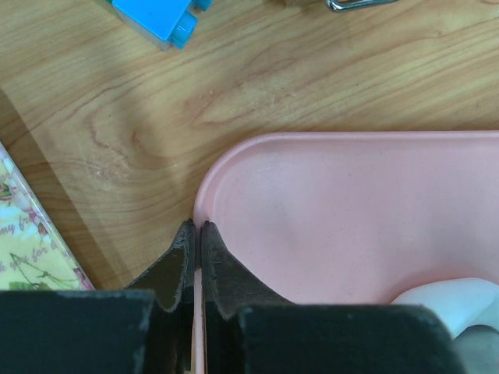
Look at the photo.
Please say distance from gripper finger tip until the pink tray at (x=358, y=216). No need to be exact.
The gap between the jaw tips and the pink tray is about 7 cm.
